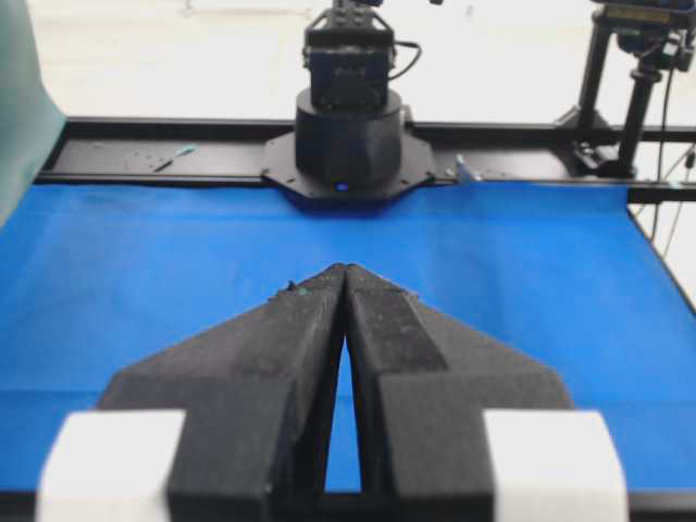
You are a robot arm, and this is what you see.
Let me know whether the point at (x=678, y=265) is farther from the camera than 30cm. yes
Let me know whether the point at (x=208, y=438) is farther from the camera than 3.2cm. yes
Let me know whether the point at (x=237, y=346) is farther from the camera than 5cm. yes
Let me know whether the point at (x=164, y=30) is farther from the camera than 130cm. yes
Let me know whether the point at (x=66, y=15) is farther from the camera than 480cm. no
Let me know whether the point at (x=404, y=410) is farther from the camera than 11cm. no
